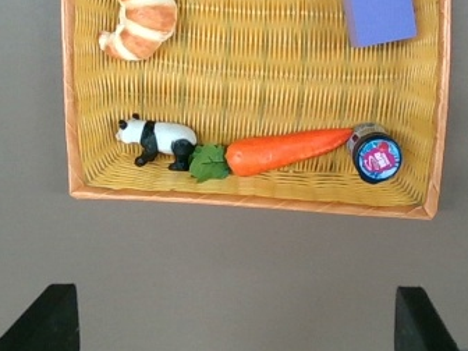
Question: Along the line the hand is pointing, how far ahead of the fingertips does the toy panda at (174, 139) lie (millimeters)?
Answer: Roughly 435mm ahead of the tips.

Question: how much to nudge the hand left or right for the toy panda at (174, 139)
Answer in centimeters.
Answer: 9.6cm left to line up with the toy panda at (174, 139).

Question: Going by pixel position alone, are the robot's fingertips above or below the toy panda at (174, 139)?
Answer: In the image, the robot's fingertips are below the toy panda at (174, 139).

